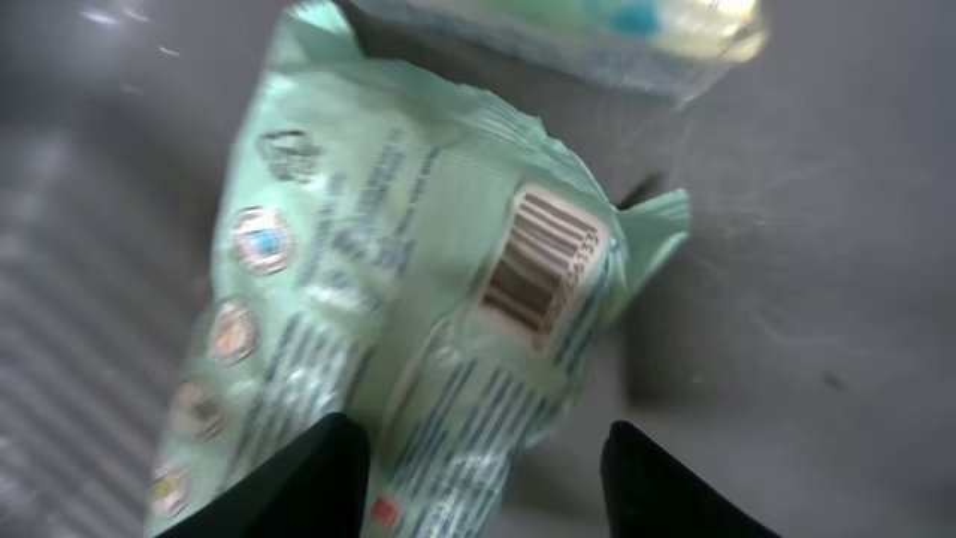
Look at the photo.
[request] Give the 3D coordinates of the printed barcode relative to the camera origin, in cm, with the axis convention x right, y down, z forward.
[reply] (1.2, -0.3, 8.2)
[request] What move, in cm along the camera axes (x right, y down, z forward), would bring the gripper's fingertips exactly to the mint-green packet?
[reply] (-0.7, -3.6, -1.2)
